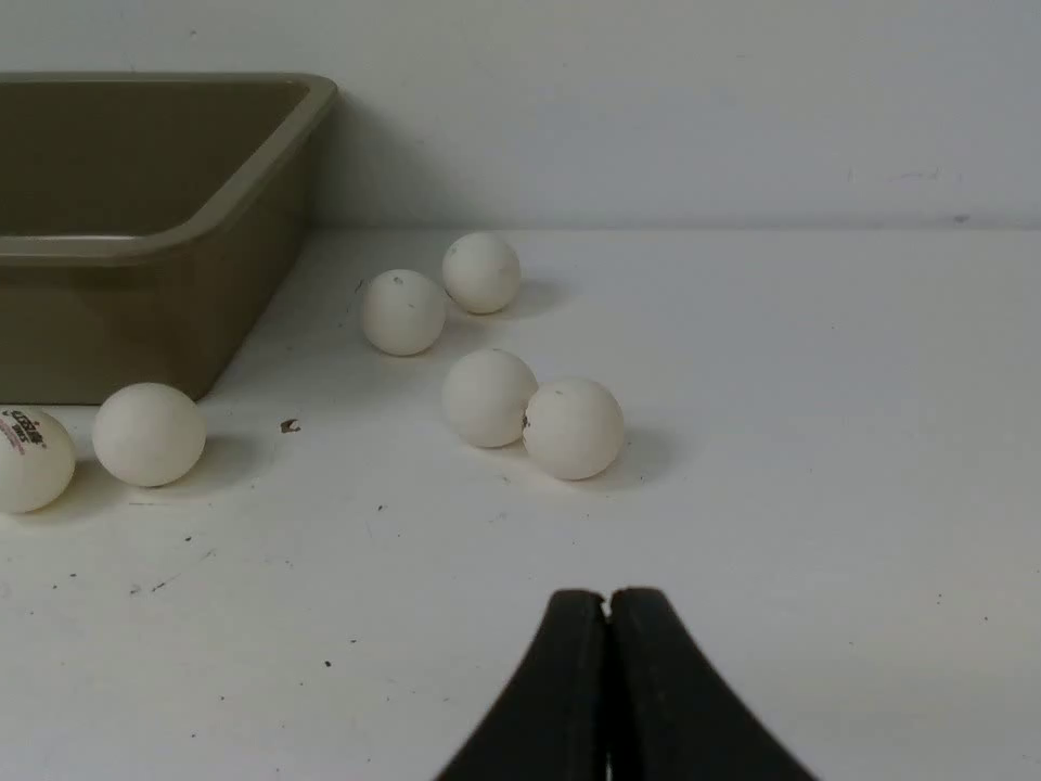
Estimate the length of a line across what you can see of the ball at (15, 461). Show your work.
True size ≈ 3.9 cm
Endpoints: (15, 407), (15, 513)
Size in pixels = 513 − 407 = 106 px
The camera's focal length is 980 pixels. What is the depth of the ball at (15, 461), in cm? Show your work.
Depth = focal length × true size ÷ size in pixels = 980 × 3.9 ÷ 106 = 36.1 cm
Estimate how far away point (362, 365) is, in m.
0.461
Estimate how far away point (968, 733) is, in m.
0.285
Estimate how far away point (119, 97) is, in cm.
53.3
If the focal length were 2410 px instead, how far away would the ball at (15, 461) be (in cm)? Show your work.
Depth = focal length × true size ÷ size in pixels = 2410 × 3.9 ÷ 106 = 88.7 cm
